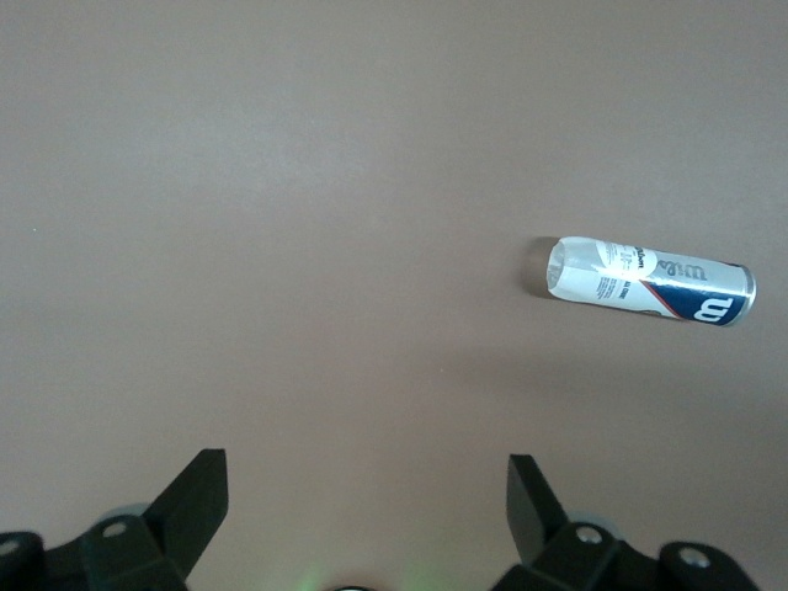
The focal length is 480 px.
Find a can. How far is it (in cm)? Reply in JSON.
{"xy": [589, 270], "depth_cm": 52.8}
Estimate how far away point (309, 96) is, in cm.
57.0
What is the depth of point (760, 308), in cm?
60.2
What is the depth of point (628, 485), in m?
0.647
